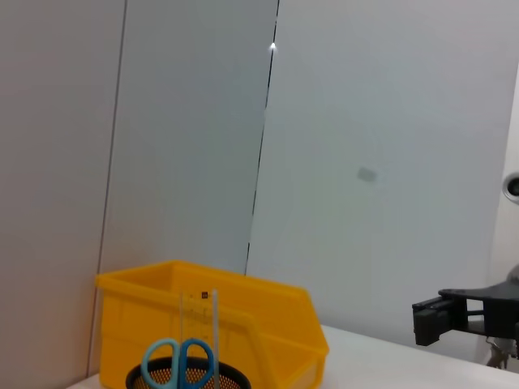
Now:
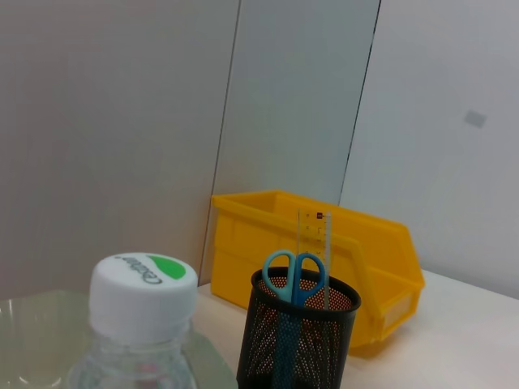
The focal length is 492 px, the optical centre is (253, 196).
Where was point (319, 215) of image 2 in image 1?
[204, 294]
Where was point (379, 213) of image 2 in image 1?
[286, 272]
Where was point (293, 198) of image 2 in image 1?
[192, 268]
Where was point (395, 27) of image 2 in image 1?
[286, 90]
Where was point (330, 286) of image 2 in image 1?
[220, 373]
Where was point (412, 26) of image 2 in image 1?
[302, 89]
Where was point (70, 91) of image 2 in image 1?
out of view
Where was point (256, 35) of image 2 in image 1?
[140, 102]
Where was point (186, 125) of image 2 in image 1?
[62, 200]
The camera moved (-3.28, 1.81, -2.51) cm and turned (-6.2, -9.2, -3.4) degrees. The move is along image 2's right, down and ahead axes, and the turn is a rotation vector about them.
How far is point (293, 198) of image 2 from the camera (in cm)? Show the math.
Match in image 1: (192, 268)
Lens distortion: small
With the camera's turn undone = (192, 268) rotated by (6.2, 9.2, 3.4) degrees = (269, 213)
Disparity in x = 269 - 293 = -24 px
Pixels from centre = 269 - 253 = 16 px
Depth = (focal length * move right - pixels from centre * move ahead) / disparity = (492 * (-3.28) - 16 * (-2.51)) / (-24) = (-1613.76 - (-40.16)) / (-24) = -1573.6 / (-24) = 65.6 cm
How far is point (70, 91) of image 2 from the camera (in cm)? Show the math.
Match in image 1: out of view, so can't triangulate
Estimated depth ~ 40.4 cm
